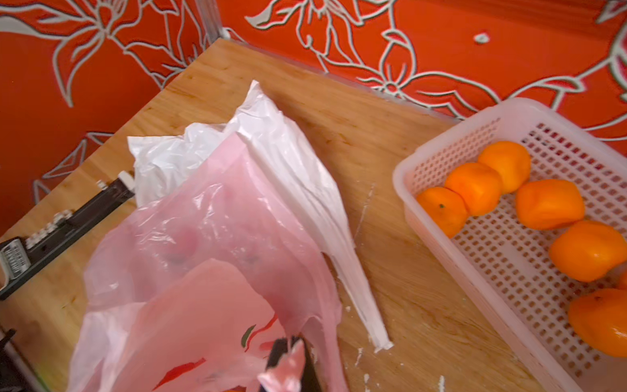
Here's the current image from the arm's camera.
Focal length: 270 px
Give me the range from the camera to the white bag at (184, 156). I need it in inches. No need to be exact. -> 18 in
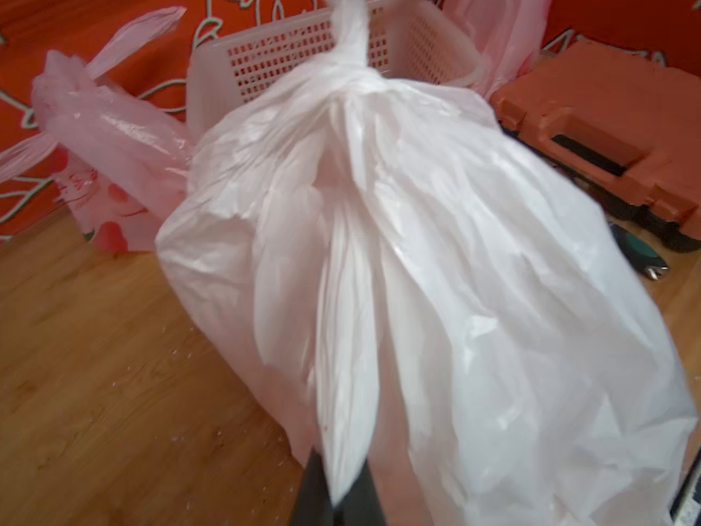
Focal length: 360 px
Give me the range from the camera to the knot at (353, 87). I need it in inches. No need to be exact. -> 5 in
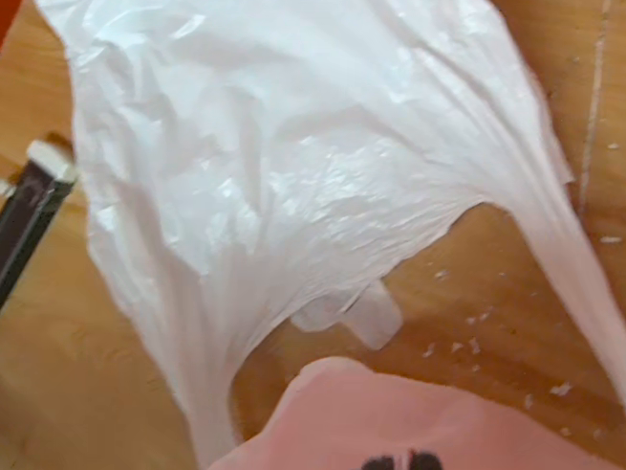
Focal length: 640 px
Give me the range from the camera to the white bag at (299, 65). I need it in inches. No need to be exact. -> 18 in
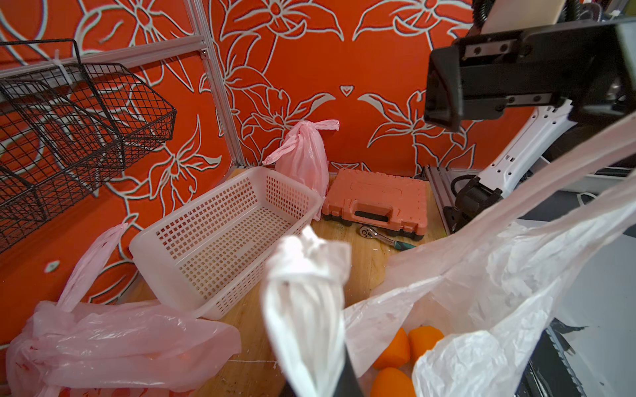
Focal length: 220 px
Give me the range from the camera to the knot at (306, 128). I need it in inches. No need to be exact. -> 24 in
